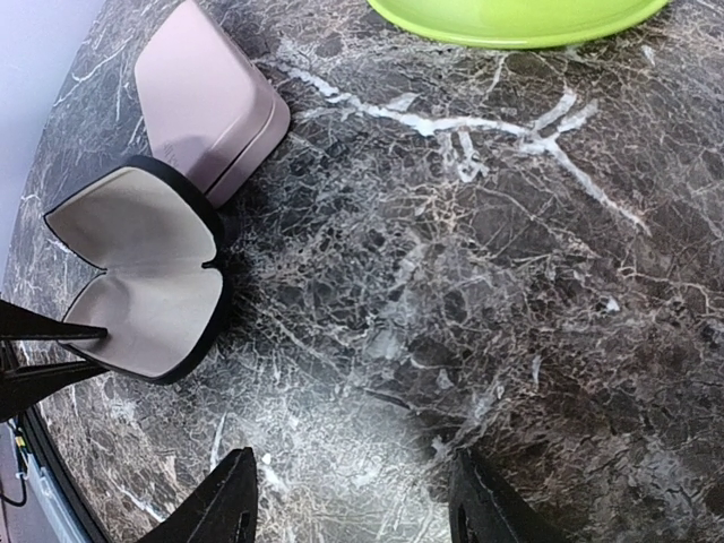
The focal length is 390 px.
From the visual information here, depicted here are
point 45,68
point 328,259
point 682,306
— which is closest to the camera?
point 682,306

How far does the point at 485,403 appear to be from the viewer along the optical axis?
11.5 centimetres

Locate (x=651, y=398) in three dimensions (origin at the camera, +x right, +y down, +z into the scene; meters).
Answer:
(0.091, 0.038, 0.089)

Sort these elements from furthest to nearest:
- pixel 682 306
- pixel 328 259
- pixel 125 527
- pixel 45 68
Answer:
pixel 45 68, pixel 125 527, pixel 328 259, pixel 682 306

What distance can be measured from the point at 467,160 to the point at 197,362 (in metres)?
0.13

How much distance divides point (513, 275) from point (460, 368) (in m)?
0.04

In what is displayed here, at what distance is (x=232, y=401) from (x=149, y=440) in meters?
0.08

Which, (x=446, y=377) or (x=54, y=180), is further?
(x=54, y=180)

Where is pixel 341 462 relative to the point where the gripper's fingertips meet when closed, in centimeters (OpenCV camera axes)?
(-0.4, 2.1, 4.3)

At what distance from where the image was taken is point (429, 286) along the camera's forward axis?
13.1 cm

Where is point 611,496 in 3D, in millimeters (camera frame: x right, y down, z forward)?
(82, 70, 89)

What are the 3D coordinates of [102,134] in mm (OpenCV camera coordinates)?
(-239, -132, 303)

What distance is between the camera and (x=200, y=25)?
184 mm

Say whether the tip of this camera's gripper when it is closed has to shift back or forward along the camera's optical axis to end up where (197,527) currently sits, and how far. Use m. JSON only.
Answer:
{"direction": "back", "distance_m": 0.036}

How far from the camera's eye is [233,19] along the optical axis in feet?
0.73

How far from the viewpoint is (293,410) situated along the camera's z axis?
0.15m

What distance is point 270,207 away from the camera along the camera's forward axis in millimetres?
172

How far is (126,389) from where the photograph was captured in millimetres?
216

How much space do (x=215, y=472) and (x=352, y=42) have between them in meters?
0.18

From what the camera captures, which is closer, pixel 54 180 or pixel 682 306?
pixel 682 306

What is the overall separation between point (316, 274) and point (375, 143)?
5.8 centimetres

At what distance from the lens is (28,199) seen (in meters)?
0.44

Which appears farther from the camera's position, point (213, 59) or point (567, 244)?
point (213, 59)

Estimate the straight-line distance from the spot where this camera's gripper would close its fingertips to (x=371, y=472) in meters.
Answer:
0.04

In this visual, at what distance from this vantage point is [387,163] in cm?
14.6

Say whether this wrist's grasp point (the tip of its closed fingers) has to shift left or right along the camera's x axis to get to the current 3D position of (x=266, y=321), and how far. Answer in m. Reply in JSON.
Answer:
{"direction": "left", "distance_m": 0.037}
